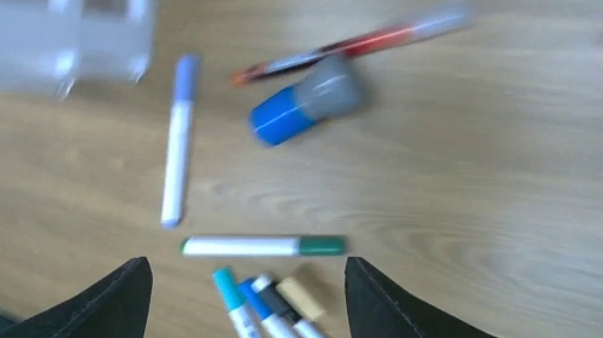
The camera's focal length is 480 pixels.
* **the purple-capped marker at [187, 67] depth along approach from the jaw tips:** 20 cm
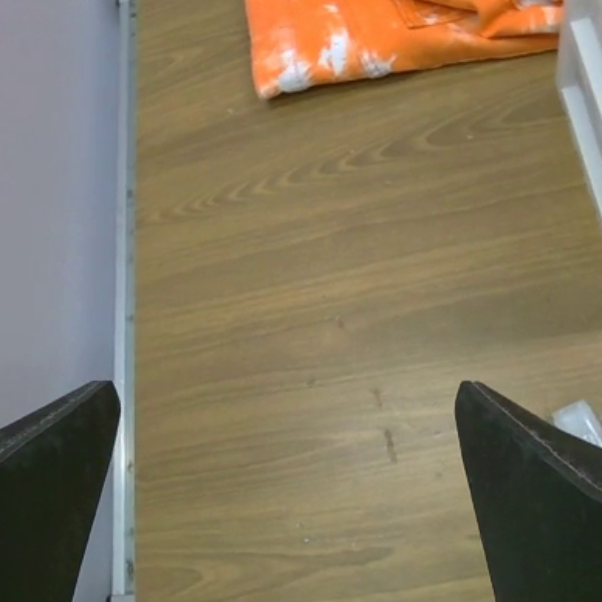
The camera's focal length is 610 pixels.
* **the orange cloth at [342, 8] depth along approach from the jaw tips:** 43 cm
